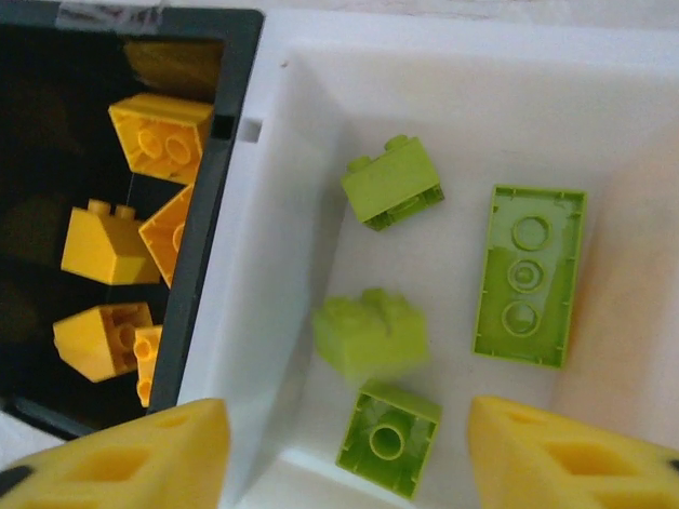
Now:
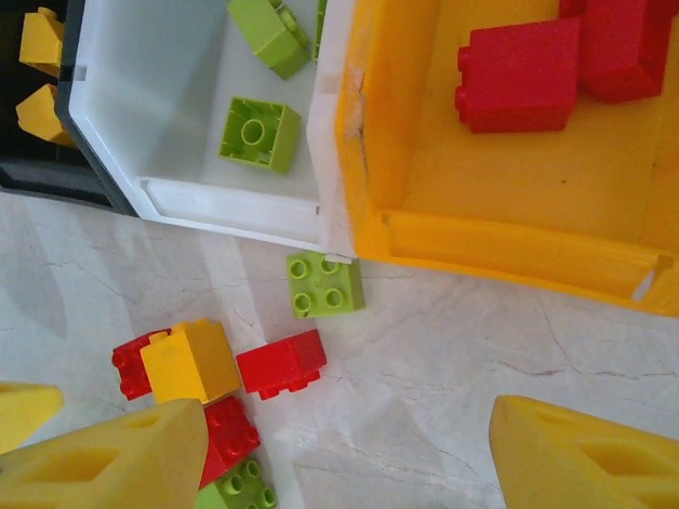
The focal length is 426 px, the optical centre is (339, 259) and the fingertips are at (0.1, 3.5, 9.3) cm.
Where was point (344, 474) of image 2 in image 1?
out of view
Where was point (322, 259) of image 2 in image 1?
out of view
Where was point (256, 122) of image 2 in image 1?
[389, 429]
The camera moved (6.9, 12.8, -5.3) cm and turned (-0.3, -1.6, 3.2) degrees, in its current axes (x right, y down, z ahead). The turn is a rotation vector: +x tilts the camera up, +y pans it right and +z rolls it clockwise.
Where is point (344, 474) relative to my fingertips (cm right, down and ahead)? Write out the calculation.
Match in image 1: out of view, so can't triangulate
Depth ≈ 21.7 cm
Right of the camera ≈ 0.2 cm
Down from the camera ≈ 11.1 cm
Offset = (right, down, depth) − fingertips = (0.2, 11.1, 21.7) − (0.1, 3.5, 9.3) = (0.1, 7.6, 12.4) cm
Would closing now pinch that exact spot? no
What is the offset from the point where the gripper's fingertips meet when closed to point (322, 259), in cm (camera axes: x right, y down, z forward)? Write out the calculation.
Match in image 1: out of view, so can't triangulate
Depth ≈ 19.8 cm
Right of the camera = (x − centre x) × depth ÷ focal length = (322 − 339) × 19.8 ÷ 426 = -0.8 cm
Down from the camera = (y − centre y) × depth ÷ focal length = (259 − 259) × 19.8 ÷ 426 = 0.0 cm
Offset = (right, down, depth) − fingertips = (-0.8, 0.0, 19.8) − (0.1, 3.5, 9.3) = (-0.9, -3.5, 10.5) cm
Would closing now pinch that exact spot? no
